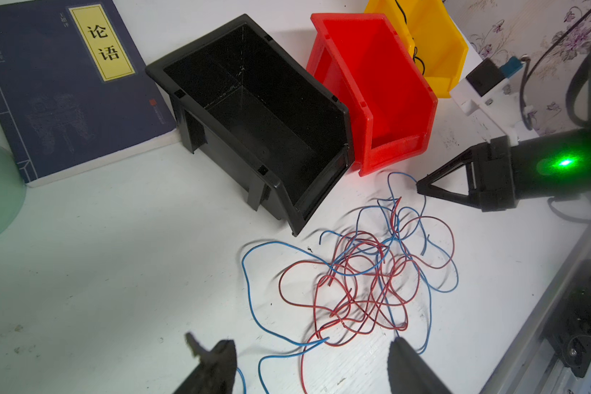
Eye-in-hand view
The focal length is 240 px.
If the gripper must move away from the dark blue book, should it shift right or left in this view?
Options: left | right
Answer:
right
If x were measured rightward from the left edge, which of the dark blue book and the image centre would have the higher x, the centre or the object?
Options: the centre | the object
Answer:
the centre
